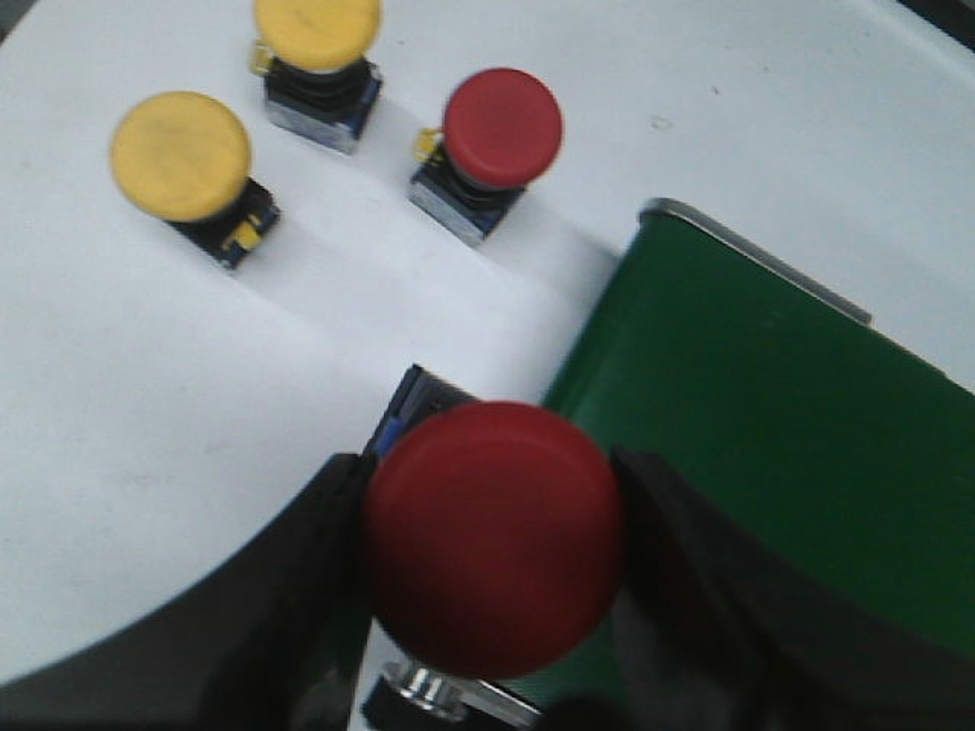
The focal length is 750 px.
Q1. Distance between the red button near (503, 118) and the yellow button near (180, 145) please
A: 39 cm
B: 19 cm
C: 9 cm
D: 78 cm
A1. C

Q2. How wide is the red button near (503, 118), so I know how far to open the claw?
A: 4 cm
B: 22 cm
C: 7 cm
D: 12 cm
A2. A

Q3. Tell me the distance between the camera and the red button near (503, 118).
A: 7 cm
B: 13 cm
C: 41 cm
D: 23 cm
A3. D

